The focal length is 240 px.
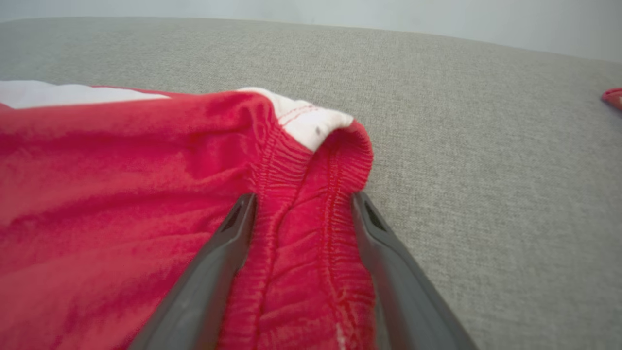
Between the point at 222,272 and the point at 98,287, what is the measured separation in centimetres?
5.6

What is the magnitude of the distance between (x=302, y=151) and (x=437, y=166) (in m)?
0.065

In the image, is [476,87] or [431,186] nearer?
[431,186]

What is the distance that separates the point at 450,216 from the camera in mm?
99

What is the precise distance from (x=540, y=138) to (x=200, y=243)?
0.577 ft

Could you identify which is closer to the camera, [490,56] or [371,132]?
[371,132]

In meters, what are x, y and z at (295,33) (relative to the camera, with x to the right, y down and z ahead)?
(-0.014, -0.144, 0.210)

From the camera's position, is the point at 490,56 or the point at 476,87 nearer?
the point at 476,87

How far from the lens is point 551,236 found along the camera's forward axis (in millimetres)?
91

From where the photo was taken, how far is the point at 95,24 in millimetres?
274

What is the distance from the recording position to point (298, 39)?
201mm

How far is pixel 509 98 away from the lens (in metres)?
0.140

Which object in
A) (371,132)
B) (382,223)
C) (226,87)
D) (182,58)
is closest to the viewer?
(382,223)

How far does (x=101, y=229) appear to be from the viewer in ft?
0.333

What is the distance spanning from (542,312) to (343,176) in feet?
0.289

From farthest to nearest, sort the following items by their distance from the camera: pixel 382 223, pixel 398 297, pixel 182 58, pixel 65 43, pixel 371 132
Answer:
1. pixel 65 43
2. pixel 182 58
3. pixel 371 132
4. pixel 382 223
5. pixel 398 297

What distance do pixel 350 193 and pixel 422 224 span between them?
32 millimetres

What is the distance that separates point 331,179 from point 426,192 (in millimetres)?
43

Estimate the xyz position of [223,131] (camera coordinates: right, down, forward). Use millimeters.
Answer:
(-43, -30, 115)

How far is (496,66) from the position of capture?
0.535 feet

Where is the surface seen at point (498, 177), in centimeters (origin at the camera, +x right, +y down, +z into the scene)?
(8.7, -0.8, 10.8)

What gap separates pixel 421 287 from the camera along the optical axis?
6.4cm

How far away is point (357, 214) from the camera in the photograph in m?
0.094
